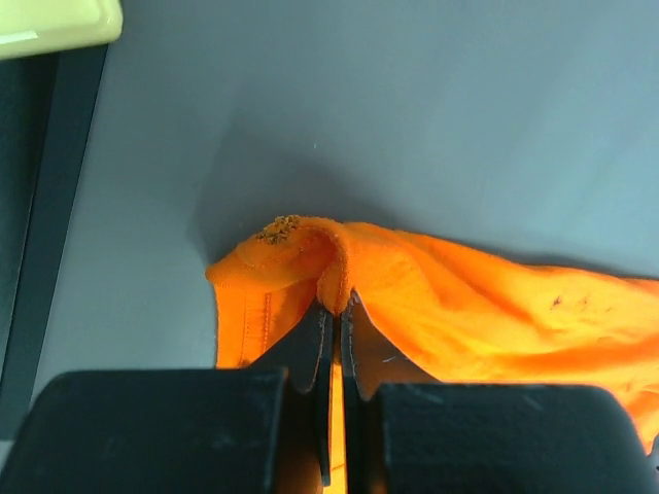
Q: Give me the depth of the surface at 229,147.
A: Approx. 141 millimetres.
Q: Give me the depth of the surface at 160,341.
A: Approx. 174 millimetres.
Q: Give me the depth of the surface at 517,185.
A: Approx. 201 millimetres.
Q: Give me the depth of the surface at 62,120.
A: Approx. 119 millimetres.
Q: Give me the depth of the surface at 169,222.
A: Approx. 148 millimetres.
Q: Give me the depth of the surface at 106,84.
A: Approx. 119 millimetres.
